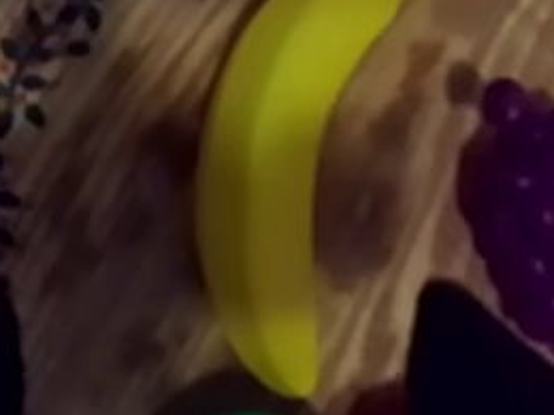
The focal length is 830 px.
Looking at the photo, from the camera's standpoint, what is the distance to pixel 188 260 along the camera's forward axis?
25.5cm

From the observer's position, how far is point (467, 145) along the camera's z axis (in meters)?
0.28

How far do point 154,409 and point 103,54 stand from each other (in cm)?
11.1

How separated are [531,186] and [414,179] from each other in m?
0.04

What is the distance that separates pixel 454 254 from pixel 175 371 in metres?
0.10

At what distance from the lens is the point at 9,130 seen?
8.87 inches

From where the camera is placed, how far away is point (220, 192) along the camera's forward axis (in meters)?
0.23

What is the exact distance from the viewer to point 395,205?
27.6cm

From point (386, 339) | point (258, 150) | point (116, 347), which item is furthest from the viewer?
point (386, 339)

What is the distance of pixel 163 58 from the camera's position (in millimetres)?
241

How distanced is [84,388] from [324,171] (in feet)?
0.34

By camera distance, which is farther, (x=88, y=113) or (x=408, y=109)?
(x=408, y=109)

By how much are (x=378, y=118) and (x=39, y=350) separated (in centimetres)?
13.1

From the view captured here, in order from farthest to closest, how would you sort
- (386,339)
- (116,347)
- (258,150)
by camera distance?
(386,339) > (116,347) > (258,150)

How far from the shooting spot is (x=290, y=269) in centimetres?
23.2

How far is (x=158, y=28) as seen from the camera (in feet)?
0.78

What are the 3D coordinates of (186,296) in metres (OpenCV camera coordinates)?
(-0.028, 0.028, 0.256)

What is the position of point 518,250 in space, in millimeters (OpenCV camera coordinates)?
(77, 14, 256)

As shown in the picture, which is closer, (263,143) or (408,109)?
(263,143)

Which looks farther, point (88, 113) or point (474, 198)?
point (474, 198)

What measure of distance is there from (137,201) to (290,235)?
4.9cm

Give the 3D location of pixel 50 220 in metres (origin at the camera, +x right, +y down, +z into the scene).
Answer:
(-0.066, 0.004, 0.235)

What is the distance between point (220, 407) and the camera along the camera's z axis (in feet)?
0.86
